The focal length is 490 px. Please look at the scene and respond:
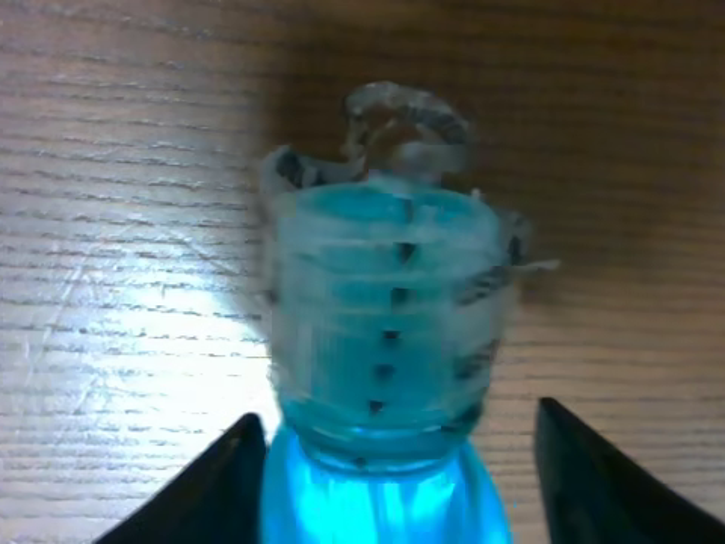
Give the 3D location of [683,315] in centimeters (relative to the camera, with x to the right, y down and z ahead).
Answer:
(8.3, 1.1, 12.2)

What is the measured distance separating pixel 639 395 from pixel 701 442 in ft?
0.10

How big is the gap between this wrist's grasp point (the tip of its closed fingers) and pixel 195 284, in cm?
5.3

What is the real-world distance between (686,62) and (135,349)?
0.443 ft

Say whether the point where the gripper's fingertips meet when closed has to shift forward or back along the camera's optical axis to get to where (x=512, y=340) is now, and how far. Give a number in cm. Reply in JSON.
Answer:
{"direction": "forward", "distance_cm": 2.5}

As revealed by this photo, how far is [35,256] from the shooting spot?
0.336 ft

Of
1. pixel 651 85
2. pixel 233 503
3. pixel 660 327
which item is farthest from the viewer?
pixel 660 327

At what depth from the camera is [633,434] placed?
135mm

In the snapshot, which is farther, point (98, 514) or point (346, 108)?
point (98, 514)

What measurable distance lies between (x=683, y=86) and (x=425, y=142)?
0.189 ft

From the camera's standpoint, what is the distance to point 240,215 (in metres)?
0.10

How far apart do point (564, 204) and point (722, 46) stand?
46 millimetres

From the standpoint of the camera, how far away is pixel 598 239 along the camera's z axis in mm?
113

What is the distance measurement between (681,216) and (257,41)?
10.2cm

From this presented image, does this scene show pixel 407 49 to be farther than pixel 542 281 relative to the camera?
No

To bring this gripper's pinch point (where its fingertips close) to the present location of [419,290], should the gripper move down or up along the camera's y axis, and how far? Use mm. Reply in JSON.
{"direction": "up", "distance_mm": 31}

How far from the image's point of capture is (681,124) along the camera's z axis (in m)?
0.10

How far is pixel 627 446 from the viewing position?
137 millimetres

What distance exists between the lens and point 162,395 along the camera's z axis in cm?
11.7

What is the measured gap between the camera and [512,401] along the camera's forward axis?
0.416 ft

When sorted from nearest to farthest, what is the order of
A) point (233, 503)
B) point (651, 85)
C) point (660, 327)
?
point (233, 503)
point (651, 85)
point (660, 327)

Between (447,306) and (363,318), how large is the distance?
14 millimetres

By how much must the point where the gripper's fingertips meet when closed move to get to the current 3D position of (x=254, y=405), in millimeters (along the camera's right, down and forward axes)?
(-31, -2, 25)

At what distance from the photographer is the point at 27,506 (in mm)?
124

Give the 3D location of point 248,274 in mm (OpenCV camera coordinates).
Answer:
(-25, 0, 108)

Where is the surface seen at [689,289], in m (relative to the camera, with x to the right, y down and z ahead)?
(0.083, 0.004, 0.120)

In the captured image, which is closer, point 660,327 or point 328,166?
point 328,166
